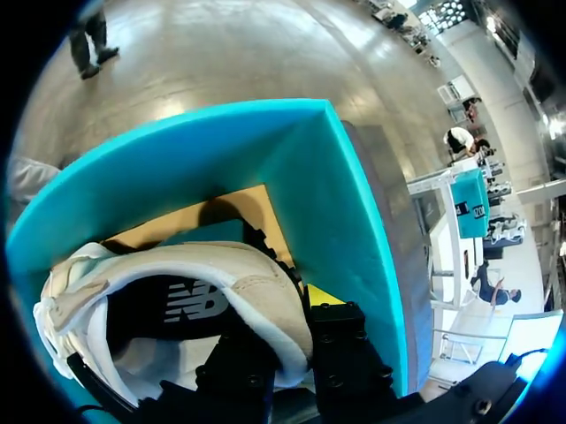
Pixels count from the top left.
| range to the point at x=355, y=279 | 4.9 inches |
| camera range to the point at x=336, y=61 | 63.2 inches |
| the point at x=238, y=207 distance to camera | 7.8 inches |
| viewer distance to the point at x=217, y=205 | 7.4 inches |
| depth reading for the point at x=414, y=230 | 14.0 inches |
| further back: the point at x=208, y=206 or the point at x=341, y=148 | the point at x=208, y=206 |
| the point at x=355, y=279 distance from the point at x=238, y=207 | 5.5 inches |
| the point at x=336, y=61 to the point at x=414, y=230 dist | 89.9 inches |
